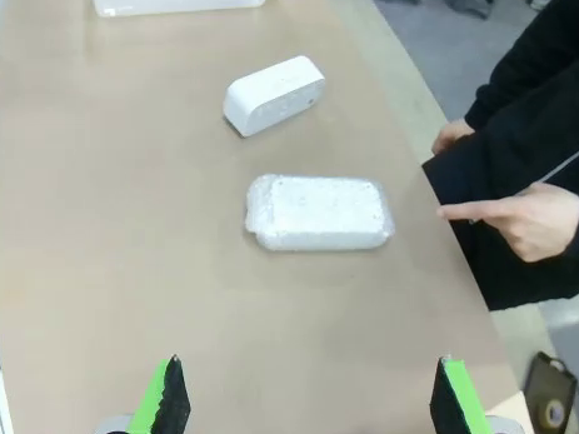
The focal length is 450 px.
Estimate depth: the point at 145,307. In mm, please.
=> 466 mm or so.
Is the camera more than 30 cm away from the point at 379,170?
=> yes
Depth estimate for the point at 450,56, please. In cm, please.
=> Close to 235.3 cm.
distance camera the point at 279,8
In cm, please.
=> It's roughly 75.8 cm from the lens.
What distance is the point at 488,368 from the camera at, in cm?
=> It's roughly 53.0 cm from the lens.
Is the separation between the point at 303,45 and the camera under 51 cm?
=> no
